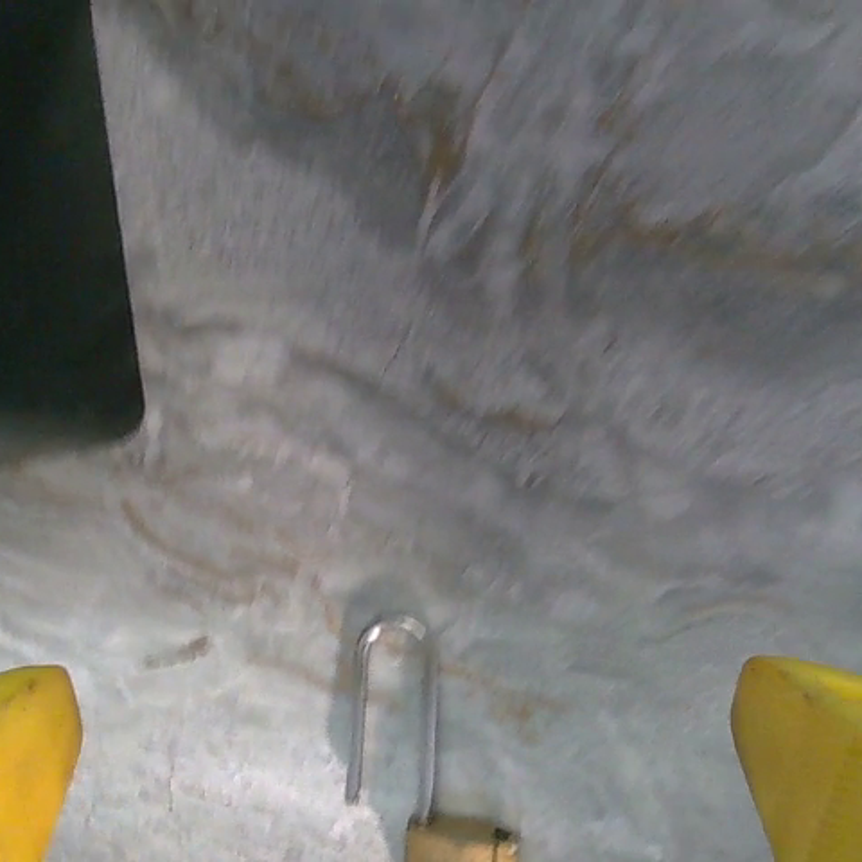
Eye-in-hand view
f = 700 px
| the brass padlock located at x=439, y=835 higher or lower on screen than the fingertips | lower |
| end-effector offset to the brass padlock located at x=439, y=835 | right 10 mm, down 106 mm, forward 53 mm |
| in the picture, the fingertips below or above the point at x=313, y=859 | above |
